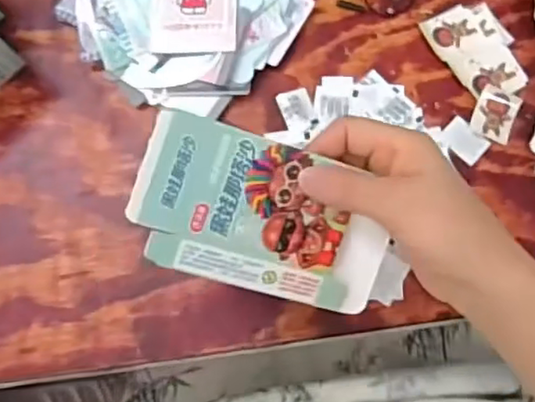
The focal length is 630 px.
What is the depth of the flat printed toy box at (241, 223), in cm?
35.2
